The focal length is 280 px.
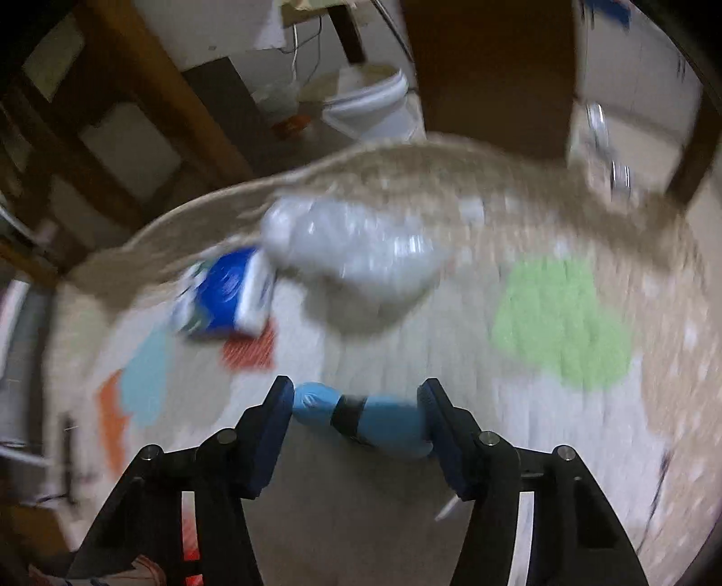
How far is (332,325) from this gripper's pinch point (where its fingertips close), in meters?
0.043

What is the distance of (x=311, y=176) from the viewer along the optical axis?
0.146 m

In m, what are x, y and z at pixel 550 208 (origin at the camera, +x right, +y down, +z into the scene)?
(0.123, -0.066, 0.136)

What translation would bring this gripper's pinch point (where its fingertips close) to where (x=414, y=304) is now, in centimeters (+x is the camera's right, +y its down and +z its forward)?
(3.1, -4.0, 2.1)

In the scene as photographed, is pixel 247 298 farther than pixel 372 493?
Yes

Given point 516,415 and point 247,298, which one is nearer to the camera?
point 516,415

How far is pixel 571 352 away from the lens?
11.2 cm

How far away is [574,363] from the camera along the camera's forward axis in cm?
10.9

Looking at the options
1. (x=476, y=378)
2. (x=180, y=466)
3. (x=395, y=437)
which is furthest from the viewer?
(x=476, y=378)

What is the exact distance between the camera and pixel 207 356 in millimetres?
173

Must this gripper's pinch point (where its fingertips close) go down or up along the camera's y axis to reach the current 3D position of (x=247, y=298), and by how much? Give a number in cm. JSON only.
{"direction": "up", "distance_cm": 4.4}

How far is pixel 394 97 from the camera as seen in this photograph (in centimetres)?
49.2

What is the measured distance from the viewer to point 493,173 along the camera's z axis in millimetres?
131

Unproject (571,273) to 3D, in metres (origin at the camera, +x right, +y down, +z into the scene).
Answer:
(0.130, -0.023, 0.129)

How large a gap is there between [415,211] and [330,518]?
17.9 centimetres

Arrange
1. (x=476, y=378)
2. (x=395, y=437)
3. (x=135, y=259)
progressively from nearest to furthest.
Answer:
(x=395, y=437) < (x=476, y=378) < (x=135, y=259)

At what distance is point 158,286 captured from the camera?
21.2 cm

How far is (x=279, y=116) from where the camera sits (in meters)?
0.835

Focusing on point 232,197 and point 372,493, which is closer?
point 372,493

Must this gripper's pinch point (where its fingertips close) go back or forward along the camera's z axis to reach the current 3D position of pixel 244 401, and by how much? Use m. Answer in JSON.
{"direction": "forward", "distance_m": 0.021}

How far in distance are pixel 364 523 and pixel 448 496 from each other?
43mm

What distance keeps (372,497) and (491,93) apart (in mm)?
204

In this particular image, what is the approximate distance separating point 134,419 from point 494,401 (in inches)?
10.68

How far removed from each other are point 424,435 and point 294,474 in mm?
76

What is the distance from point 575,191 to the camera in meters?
0.126

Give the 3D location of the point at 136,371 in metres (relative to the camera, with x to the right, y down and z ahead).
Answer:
(-0.206, 0.057, 0.195)

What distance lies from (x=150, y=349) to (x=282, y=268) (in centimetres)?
15.3
